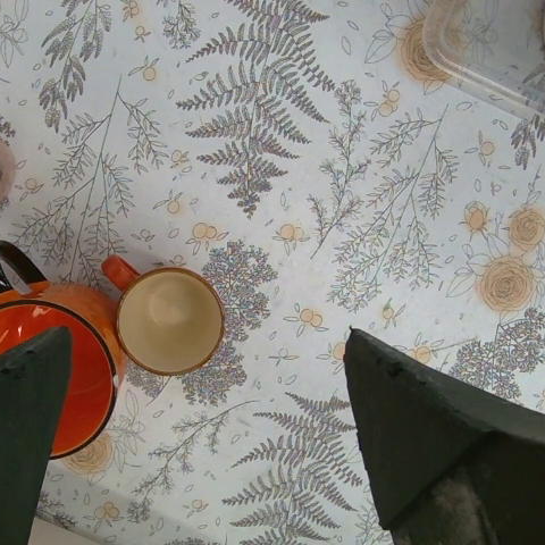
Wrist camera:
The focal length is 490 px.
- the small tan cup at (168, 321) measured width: 6.1cm
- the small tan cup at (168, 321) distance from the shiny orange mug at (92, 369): 5.1cm
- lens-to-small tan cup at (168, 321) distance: 29.0cm
